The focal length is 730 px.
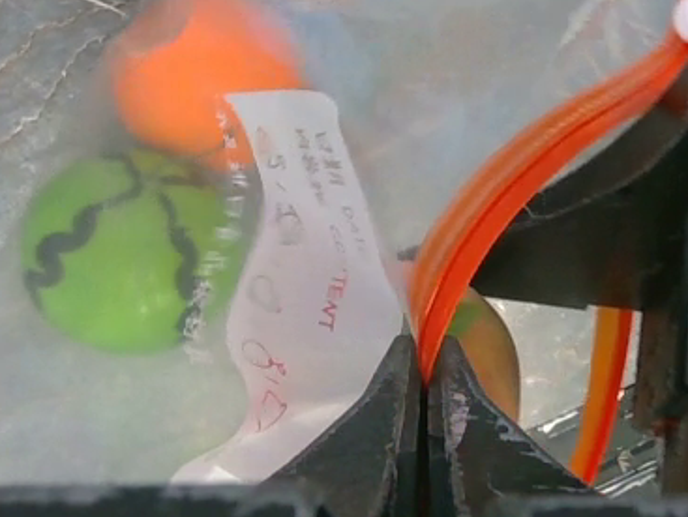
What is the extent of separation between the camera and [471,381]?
0.113 metres

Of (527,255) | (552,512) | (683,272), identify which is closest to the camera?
(552,512)

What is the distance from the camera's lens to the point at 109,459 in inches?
15.33

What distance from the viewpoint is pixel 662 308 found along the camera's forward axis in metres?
0.181

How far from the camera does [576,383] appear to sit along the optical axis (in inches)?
17.16

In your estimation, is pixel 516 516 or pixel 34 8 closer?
pixel 516 516

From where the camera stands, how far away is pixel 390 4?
36.6 cm

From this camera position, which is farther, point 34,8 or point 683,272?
point 34,8

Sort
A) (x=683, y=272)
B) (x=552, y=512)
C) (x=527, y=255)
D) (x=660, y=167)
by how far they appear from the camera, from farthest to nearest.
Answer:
(x=527, y=255)
(x=683, y=272)
(x=660, y=167)
(x=552, y=512)

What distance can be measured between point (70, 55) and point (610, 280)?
26.9 centimetres

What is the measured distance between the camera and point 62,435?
389mm

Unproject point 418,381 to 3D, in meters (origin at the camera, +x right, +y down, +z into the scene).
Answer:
(0.012, 0.019, 0.116)

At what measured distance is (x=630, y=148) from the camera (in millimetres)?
158

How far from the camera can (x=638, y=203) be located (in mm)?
166

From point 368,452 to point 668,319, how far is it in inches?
4.61

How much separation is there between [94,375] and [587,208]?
287 millimetres

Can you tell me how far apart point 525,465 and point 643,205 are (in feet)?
0.345

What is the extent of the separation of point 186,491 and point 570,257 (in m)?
0.175

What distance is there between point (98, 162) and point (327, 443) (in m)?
0.293

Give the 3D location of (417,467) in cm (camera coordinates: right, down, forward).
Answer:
(0.9, 2.5, 8.8)

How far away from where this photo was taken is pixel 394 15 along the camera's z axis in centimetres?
36.7

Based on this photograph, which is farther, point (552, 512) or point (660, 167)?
point (660, 167)

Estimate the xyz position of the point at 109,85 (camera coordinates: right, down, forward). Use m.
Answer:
(-0.108, -0.081, 0.356)
